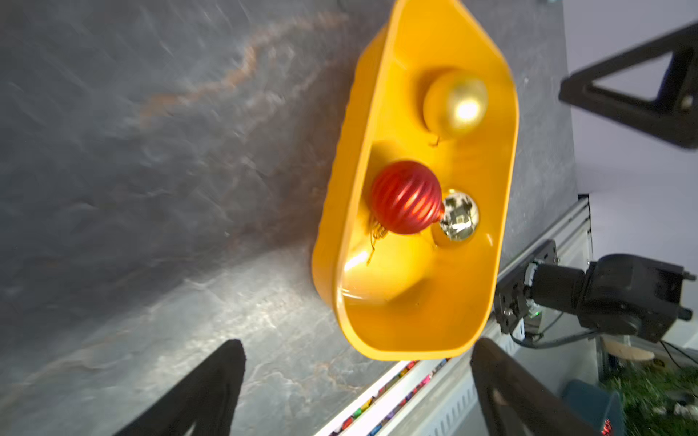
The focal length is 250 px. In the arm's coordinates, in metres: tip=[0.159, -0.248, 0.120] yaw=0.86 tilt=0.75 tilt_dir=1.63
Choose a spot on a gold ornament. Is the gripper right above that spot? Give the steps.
Gold ornament: at (456, 94)
Spot straight below the gripper: (274, 291)
Gap right in the picture ≈ 0.136 m
Gap up in the picture ≈ 0.150 m
Picture right, in the arm's axes = (cos(yaw), sin(yaw)) = (cos(0.86), sin(0.86)) = (0.652, 0.758)
Picture up, in the arm's axes = (-sin(yaw), cos(yaw)) = (-0.758, 0.652)
Move = gap right × picture right + gap up × picture up = 0.136 × (0.652, 0.758) + 0.150 × (-0.758, 0.652) = (-0.025, 0.201) m
Target = tip + move = (0.159, -0.248) + (-0.025, 0.201) = (0.134, -0.047) m
Distance to move = √((-0.025)² + 0.201²) = 0.203 m
Lined up (within 0.02 m)? 0.203 ≥ 0.02, so no
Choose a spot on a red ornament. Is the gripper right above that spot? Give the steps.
Red ornament: at (405, 189)
Spot straight below the gripper: (274, 291)
Gap right in the picture ≈ 0.080 m
Gap up in the picture ≈ 0.071 m
Picture right, in the arm's axes = (cos(yaw), sin(yaw)) = (cos(0.86), sin(0.86)) = (0.652, 0.758)
Picture up, in the arm's axes = (-sin(yaw), cos(yaw)) = (-0.758, 0.652)
Move = gap right × picture right + gap up × picture up = 0.080 × (0.652, 0.758) + 0.071 × (-0.758, 0.652) = (-0.002, 0.107) m
Target = tip + move = (0.159, -0.248) + (-0.002, 0.107) = (0.157, -0.141) m
Distance to move = √((-0.002)² + 0.107²) = 0.107 m
Lined up (within 0.02 m)? 0.107 ≥ 0.02, so no
